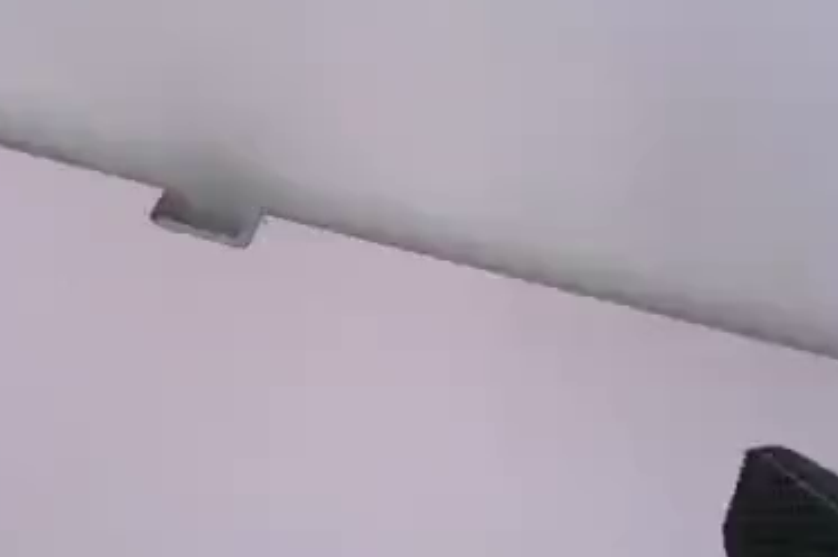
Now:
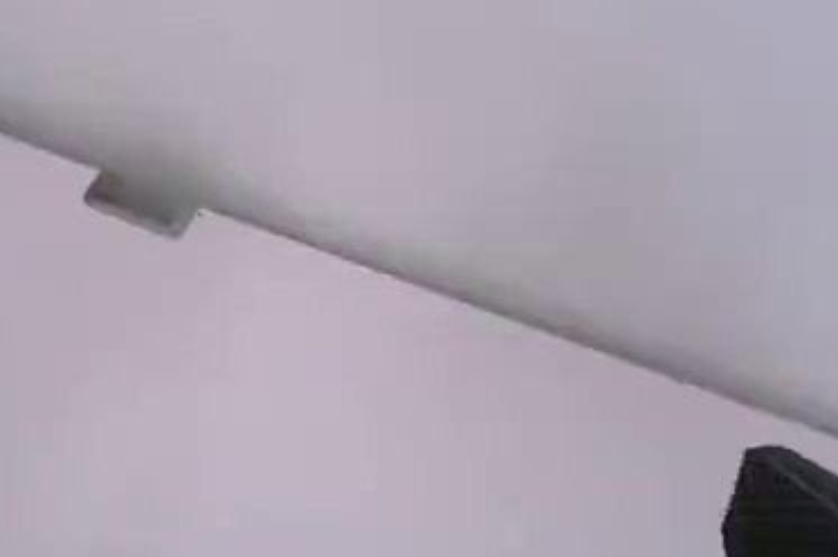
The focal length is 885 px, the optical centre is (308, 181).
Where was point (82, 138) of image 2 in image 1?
[145, 159]
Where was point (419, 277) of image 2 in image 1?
[503, 266]
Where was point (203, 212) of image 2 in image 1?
[269, 219]
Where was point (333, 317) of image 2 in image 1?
[418, 317]
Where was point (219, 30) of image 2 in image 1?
[268, 32]
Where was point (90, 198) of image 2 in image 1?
[156, 217]
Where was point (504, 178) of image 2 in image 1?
[583, 154]
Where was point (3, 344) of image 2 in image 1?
[83, 376]
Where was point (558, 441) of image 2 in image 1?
[671, 427]
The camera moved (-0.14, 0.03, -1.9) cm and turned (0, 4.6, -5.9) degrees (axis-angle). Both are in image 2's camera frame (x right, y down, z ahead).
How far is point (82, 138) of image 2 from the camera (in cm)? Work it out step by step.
Same point in image 1: (145, 159)
Lens distortion: small
Corrected for the turn = (145, 159) rotated by (0, -4.6, 5.9) degrees = (74, 138)
Disparity in x = 74 − 82 = -8 px, too small to triangulate
Depth by eye ≈ 57.4 cm
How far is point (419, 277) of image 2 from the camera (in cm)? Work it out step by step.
Same point in image 1: (503, 266)
Lens distortion: small
Corrected for the turn = (503, 266) rotated by (0, -4.6, 5.9) degrees = (420, 281)
Disparity in y = 281 − 277 = 4 px, too small to triangulate
Depth by eye ≈ 55.7 cm
